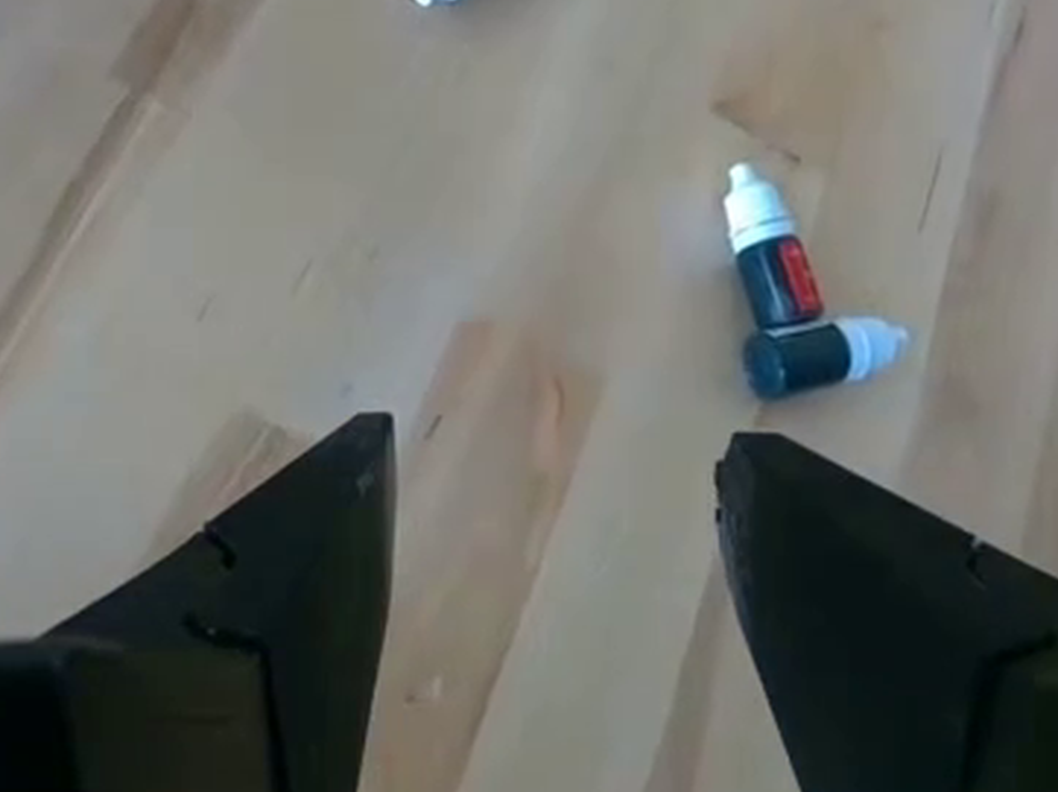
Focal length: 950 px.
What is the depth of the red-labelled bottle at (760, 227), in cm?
28.1
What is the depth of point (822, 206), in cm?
29.0
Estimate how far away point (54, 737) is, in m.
0.035
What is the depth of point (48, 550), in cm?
21.1
